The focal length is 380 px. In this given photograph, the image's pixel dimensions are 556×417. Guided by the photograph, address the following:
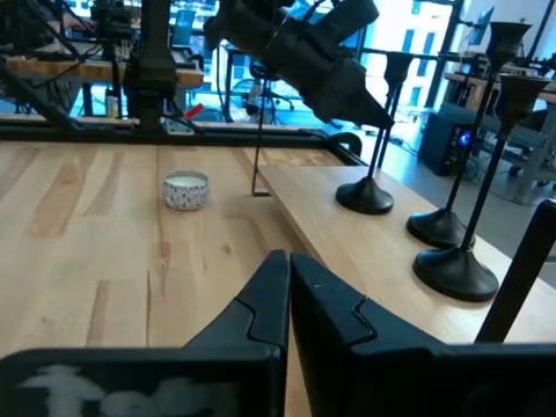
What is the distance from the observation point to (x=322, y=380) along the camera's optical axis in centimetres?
7.4

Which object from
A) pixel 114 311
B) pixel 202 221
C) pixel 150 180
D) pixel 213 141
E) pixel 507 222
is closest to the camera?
pixel 114 311

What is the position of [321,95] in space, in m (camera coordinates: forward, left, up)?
(0.336, -0.038, 0.100)

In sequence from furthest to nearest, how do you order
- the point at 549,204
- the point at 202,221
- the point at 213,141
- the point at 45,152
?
1. the point at 213,141
2. the point at 45,152
3. the point at 202,221
4. the point at 549,204

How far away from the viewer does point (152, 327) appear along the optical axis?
29.8cm

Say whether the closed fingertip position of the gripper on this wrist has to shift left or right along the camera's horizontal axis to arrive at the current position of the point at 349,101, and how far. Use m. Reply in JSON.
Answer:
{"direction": "right", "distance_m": 0.066}

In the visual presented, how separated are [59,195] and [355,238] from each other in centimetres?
37.7

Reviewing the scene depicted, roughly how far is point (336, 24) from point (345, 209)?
0.196 m

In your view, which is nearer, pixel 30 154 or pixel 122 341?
pixel 122 341

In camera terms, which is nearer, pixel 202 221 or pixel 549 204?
pixel 549 204

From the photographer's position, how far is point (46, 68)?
148.1 cm

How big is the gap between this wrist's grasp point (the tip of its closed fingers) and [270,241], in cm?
33.3

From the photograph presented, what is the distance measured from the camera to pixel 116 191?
50.9 centimetres

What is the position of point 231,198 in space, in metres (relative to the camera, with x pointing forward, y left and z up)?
(0.534, 0.067, 0.014)

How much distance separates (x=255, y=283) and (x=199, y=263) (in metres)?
0.314

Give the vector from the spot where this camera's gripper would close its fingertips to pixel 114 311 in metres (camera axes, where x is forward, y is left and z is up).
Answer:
(0.198, 0.143, -0.067)

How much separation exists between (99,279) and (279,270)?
0.305m

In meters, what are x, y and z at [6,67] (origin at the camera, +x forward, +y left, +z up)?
(0.583, 0.439, 0.228)

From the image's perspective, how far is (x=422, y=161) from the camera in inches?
150.44

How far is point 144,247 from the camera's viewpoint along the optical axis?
0.397m

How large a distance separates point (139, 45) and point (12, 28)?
1364 mm

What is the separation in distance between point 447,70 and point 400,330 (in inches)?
196.44

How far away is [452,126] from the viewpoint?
347.3 cm

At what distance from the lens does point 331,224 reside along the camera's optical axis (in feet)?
1.321

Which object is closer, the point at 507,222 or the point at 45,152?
the point at 45,152

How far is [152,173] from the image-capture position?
580mm

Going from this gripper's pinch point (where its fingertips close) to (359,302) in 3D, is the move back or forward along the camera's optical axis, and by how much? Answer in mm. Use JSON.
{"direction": "back", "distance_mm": 36}
